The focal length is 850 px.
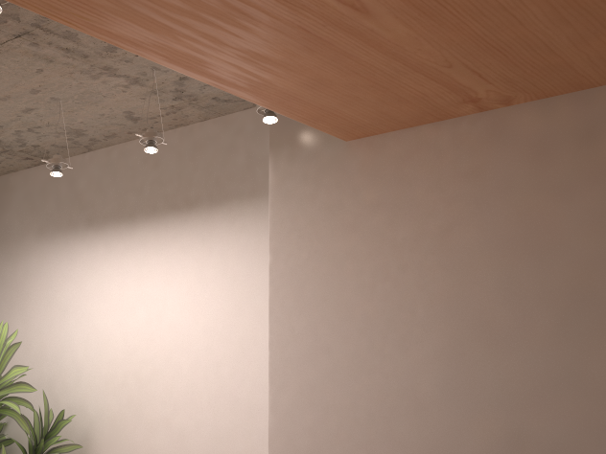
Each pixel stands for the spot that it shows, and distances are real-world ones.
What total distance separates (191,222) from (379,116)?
219cm

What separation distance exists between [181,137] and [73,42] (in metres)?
1.46

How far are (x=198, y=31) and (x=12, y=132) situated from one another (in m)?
3.43

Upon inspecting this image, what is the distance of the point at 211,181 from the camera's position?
545 centimetres

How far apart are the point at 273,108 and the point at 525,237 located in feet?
3.71

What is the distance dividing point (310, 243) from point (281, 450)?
983mm

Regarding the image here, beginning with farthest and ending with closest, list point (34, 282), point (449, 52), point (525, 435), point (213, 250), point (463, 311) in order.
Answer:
point (34, 282)
point (213, 250)
point (463, 311)
point (525, 435)
point (449, 52)

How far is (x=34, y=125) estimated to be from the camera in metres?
5.62

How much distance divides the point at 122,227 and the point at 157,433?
1.47 metres

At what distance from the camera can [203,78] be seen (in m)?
3.16

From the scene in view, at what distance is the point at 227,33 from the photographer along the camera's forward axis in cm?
278

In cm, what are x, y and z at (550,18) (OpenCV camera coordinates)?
(76, -64, 272)

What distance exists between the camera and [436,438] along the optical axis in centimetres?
347

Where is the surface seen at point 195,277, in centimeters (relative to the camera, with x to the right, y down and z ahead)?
(-70, 32, 541)

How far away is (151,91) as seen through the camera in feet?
15.2

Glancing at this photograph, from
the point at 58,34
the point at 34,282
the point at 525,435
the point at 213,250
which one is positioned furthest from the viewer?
the point at 34,282

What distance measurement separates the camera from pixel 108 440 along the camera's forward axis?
5.66 meters

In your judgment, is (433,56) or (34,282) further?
(34,282)

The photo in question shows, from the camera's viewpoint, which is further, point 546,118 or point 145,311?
point 145,311

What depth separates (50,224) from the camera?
21.0 feet

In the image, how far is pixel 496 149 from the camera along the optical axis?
3528 millimetres

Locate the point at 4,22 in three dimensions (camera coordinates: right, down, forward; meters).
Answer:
(-1.44, -0.99, 4.06)
